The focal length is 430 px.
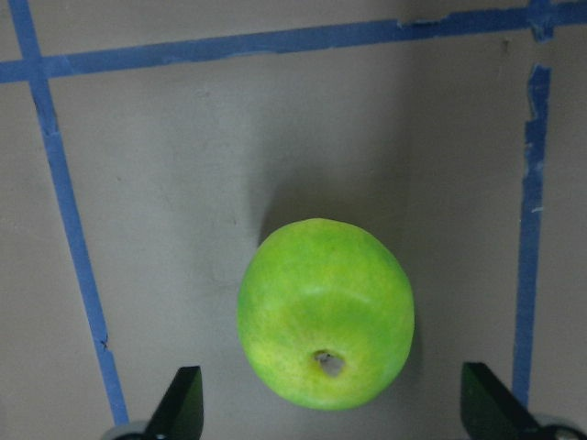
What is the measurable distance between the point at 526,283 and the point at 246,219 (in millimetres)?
152

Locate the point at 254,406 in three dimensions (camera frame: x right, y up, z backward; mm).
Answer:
(-25, -113, -259)

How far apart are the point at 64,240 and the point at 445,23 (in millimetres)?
221

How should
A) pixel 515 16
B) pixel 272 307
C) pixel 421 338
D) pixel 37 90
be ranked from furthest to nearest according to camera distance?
pixel 421 338, pixel 37 90, pixel 515 16, pixel 272 307

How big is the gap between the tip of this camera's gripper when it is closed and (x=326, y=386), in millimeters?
12

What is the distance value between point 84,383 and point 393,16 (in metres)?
0.268

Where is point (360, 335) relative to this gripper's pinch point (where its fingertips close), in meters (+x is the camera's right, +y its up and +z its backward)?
(0.012, 0.014, -0.002)

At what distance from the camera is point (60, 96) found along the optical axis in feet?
0.687

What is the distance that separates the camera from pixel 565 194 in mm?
210

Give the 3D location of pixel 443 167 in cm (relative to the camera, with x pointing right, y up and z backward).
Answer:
(7.2, 2.7, -20.9)

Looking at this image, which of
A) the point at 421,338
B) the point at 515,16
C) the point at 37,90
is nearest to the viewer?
the point at 515,16

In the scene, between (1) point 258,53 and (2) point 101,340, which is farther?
(2) point 101,340

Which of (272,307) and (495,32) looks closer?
(272,307)

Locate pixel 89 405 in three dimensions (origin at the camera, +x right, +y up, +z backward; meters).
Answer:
(-0.130, -0.116, -0.266)

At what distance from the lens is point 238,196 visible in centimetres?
22.0

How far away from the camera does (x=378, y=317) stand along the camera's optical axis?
165 mm

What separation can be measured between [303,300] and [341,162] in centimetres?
7.9

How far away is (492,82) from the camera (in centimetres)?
19.6

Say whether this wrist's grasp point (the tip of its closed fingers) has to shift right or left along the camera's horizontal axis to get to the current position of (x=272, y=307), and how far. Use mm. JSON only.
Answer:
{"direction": "left", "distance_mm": 21}

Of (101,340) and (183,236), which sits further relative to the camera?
(101,340)

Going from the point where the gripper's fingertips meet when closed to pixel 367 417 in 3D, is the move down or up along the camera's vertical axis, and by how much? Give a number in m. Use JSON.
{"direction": "down", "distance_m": 0.061}

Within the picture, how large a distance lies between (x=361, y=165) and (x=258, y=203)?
56mm

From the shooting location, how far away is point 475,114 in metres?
0.201

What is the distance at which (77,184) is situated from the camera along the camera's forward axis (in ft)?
0.730

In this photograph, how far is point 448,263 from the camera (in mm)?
223

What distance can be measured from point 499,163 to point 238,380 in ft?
0.615

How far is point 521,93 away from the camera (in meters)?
0.197
